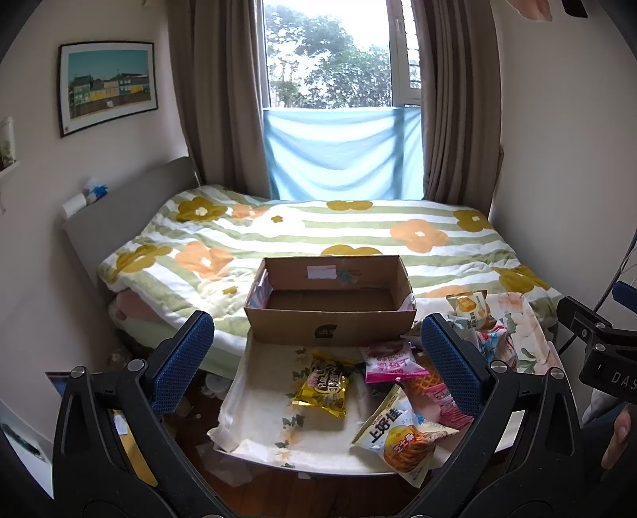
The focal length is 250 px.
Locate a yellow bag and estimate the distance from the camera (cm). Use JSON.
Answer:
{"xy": [323, 382], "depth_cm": 36.9}

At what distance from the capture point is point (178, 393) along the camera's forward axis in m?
0.07

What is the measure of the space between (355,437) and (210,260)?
0.93m

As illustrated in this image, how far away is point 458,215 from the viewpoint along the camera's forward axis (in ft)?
4.21

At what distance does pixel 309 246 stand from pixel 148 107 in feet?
4.53

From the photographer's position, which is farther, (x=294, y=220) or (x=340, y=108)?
(x=340, y=108)

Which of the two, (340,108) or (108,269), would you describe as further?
(340,108)

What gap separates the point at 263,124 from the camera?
156.3cm

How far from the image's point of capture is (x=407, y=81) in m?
1.31

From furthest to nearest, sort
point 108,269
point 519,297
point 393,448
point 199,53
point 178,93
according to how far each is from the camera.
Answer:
1. point 178,93
2. point 199,53
3. point 108,269
4. point 519,297
5. point 393,448

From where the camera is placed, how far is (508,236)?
1.17 m

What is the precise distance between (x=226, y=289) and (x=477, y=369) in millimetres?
917

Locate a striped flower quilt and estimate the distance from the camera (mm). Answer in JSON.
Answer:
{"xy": [319, 231], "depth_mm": 1231}

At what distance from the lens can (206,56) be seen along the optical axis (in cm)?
114.5

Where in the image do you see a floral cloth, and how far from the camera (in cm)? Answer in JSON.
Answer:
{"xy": [262, 403], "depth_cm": 36.3}

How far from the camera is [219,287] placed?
0.88 m

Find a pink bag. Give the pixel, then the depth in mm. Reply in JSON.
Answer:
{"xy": [392, 360], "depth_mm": 367}

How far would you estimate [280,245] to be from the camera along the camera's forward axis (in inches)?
45.11

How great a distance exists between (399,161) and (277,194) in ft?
3.10

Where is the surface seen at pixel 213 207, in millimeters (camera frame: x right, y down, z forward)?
(-647, -225, 1400)

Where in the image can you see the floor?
(119, 354)

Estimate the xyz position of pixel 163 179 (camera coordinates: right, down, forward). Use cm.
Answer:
(-99.3, -41.4, 131.0)
